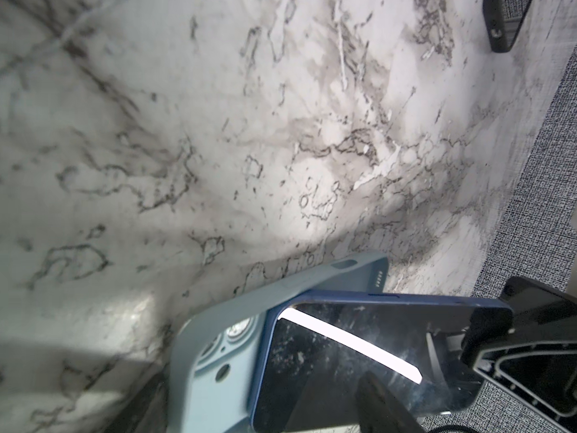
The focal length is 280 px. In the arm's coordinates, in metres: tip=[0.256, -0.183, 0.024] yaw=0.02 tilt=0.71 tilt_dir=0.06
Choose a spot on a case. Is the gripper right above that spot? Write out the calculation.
Case: at (206, 406)
Going straight down, the gripper lands at: (230, 363)
Offset right in the picture: about -0.011 m
Offset up in the picture: about -0.013 m
Picture right, in the arm's axes = (cos(yaw), sin(yaw)) = (cos(0.02), sin(0.02)) = (1.000, 0.020)
Picture up, in the arm's axes = (-sin(yaw), cos(yaw)) = (-0.020, 1.000)
Move = offset right * picture right + offset up * picture up = -0.011 * (1.000, 0.020) + (-0.013) * (-0.020, 1.000) = (-0.011, -0.013) m
New position = tip + move = (0.256, -0.183) + (-0.011, -0.013) = (0.245, -0.196) m
Length of the move = sqrt((-0.011)^2 + (-0.013)^2) = 0.017 m
Lined up (within 0.02 m)? 0.017 < 0.02, so yes
